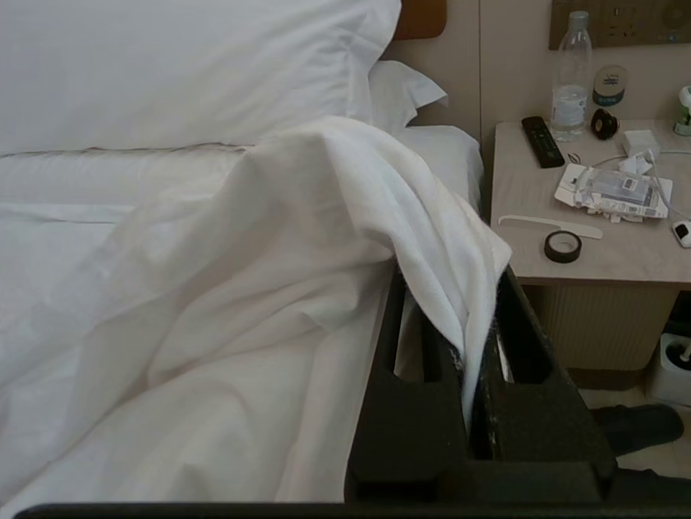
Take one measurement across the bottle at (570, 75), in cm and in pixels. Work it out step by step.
Real size ≈ 7.2 cm
Edges: (554, 74), (591, 77)
Size in the image = sqrt((591 - 554)^2 + (77 - 74)^2) = 37 px
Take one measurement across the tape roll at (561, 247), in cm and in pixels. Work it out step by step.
Real size ≈ 6.0 cm
Edges: (544, 247), (581, 247)
Size in the image = 581 - 544 = 37 px
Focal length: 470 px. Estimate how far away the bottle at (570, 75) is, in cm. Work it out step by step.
Depth = focal length * real size / size in the image = 470 * 7.2 / 37 = 91.5 cm
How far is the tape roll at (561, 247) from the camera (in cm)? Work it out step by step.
Depth = focal length * real size / size in the image = 470 * 6.0 / 37 = 76.2 cm
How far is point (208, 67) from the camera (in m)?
0.694
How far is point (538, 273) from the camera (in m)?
0.718
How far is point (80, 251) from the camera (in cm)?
73.0
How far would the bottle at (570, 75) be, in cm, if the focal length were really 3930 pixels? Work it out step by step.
Depth = focal length * real size / size in the image = 3930 * 7.2 / 37 = 764.8 cm
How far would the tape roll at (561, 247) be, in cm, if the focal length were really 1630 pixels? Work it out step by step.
Depth = focal length * real size / size in the image = 1630 * 6.0 / 37 = 264.3 cm
